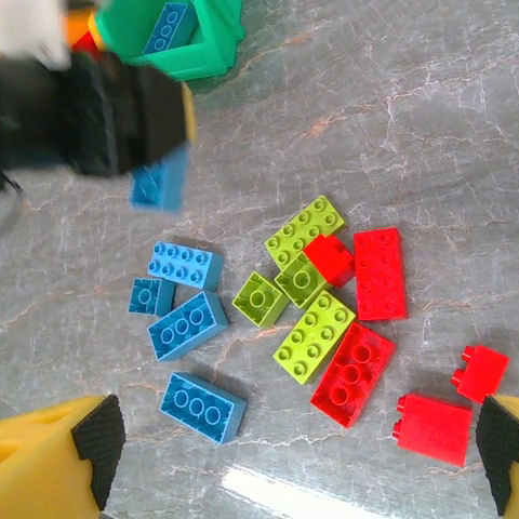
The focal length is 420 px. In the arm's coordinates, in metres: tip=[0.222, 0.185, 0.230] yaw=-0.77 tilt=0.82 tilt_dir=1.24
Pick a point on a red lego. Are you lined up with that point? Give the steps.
Red lego: pixel (363, 354)
Where the gripper would land, going straight down: (432, 386)
Offset right in the picture ≈ -0.042 m
Offset up in the picture ≈ 0.022 m
Picture right, in the arm's axes = (cos(yaw), sin(yaw)) = (cos(-0.77), sin(-0.77)) = (0.718, -0.696)
Picture up, in the arm's axes = (-sin(yaw), cos(yaw)) = (0.696, 0.718)
Move = offset right × picture right + offset up × picture up = -0.042 × (0.718, -0.696) + 0.022 × (0.696, 0.718) = (-0.015, 0.045) m
Target = tip + move = (0.222, 0.185) + (-0.015, 0.045) = (0.207, 0.230) m
Distance to move = √((-0.015)² + 0.045²) = 0.047 m
Lined up (within 0.02 m)? 0.047 ≥ 0.02, so no
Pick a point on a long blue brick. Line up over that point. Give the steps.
Long blue brick: pixel (186, 265)
Where the gripper would land, going straight down: (432, 386)
Offset right in the picture ≈ -0.194 m
Offset up in the picture ≈ 0.099 m
Picture right, in the arm's axes = (cos(yaw), sin(yaw)) = (cos(-0.77), sin(-0.77)) = (0.718, -0.696)
Picture up, in the arm's axes = (-sin(yaw), cos(yaw)) = (0.696, 0.718)
Move = offset right × picture right + offset up × picture up = -0.194 × (0.718, -0.696) + 0.099 × (0.696, 0.718) = (-0.070, 0.206) m
Target = tip + move = (0.222, 0.185) + (-0.070, 0.206) = (0.152, 0.391) m
Distance to move = √((-0.070)² + 0.206²) = 0.218 m
Lined up before moving (within 0.02 m)? 0.218 ≥ 0.02, so no
